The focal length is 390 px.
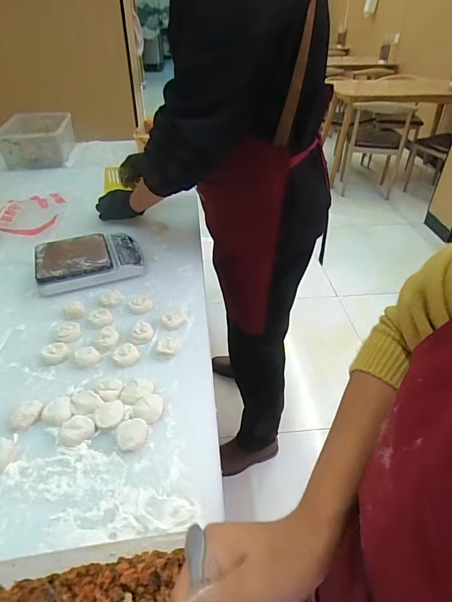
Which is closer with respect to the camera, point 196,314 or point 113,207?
point 196,314

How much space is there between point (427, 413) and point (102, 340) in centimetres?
56.2

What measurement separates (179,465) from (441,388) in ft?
1.259

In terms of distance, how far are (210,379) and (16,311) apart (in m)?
0.418

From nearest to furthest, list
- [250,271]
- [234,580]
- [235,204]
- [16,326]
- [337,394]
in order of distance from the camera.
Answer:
1. [234,580]
2. [16,326]
3. [235,204]
4. [250,271]
5. [337,394]

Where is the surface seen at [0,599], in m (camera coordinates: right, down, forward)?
(-0.192, 0.255, 0.331)

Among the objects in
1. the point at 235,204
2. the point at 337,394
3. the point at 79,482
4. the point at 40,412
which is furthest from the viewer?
the point at 337,394

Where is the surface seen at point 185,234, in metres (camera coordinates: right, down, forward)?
(-0.104, -0.170, 0.988)

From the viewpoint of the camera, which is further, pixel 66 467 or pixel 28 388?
pixel 28 388

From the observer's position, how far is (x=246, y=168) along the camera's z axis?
797mm

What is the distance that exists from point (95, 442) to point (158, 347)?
174 millimetres

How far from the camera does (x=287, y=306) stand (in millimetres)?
1046

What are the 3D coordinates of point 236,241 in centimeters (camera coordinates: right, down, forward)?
(2.8, -15.4, 99.5)

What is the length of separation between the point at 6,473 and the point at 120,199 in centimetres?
72.1

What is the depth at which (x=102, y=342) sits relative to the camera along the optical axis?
663 millimetres

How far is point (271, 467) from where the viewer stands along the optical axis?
4.482 ft

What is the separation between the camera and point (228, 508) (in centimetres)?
129.3

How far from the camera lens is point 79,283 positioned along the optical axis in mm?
784

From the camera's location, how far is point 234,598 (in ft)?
0.775

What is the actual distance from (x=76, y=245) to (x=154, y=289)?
223 millimetres

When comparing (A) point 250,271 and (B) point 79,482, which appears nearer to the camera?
(B) point 79,482

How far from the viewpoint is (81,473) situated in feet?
1.620

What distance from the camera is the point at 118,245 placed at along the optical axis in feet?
2.861
